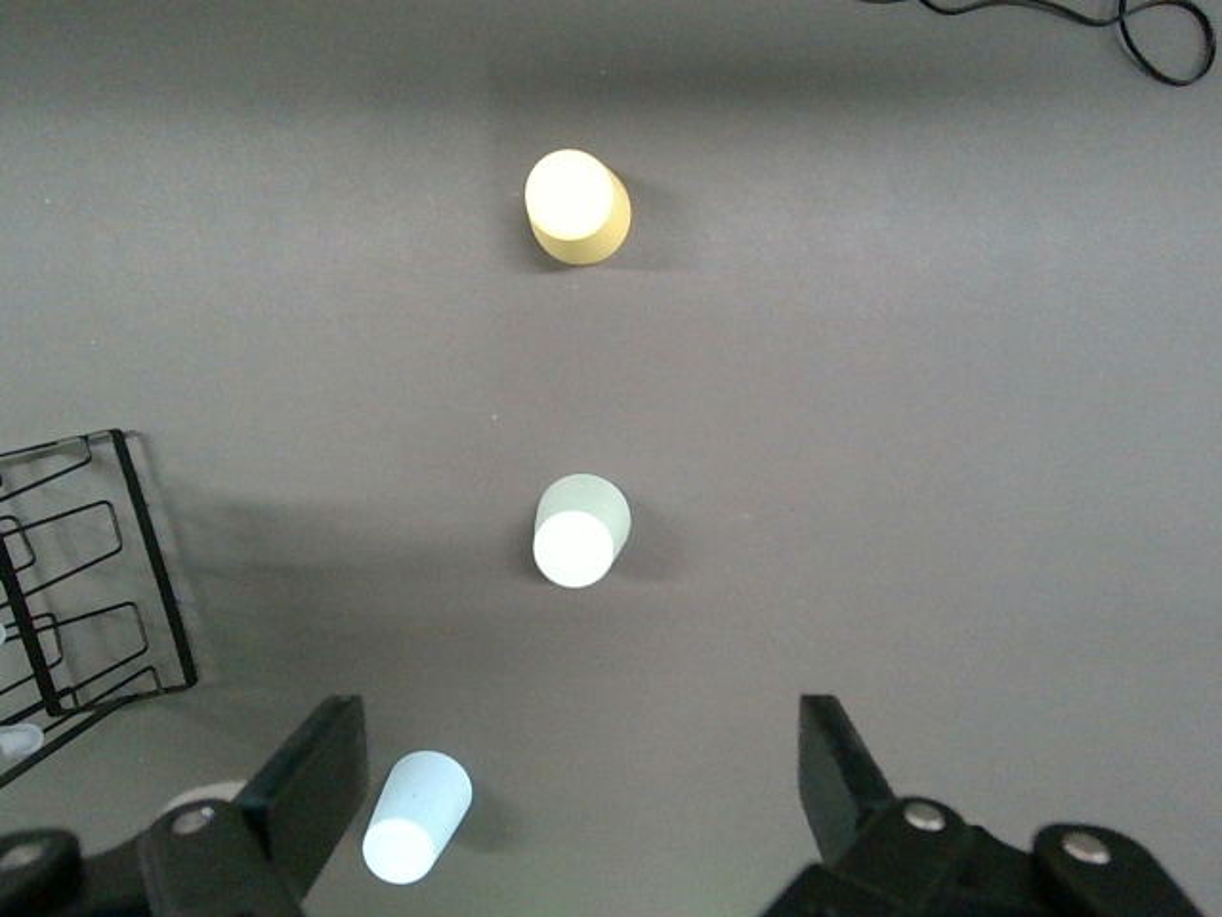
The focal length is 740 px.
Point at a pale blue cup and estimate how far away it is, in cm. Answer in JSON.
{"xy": [417, 818], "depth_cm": 57.1}
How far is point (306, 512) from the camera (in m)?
0.610
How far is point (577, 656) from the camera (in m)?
0.622
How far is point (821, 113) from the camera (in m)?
0.537
